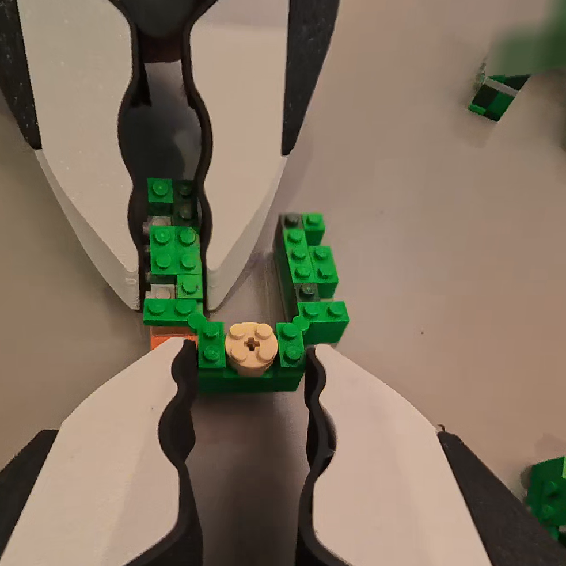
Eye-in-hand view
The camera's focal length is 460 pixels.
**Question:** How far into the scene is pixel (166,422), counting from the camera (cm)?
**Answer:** 9.0 cm

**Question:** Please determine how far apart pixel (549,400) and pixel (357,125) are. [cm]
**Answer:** 14.4 cm

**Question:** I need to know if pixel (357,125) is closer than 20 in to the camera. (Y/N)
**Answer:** Y

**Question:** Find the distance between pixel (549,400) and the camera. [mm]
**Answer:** 179 mm

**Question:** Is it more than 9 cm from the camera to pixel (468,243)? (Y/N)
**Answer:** Y

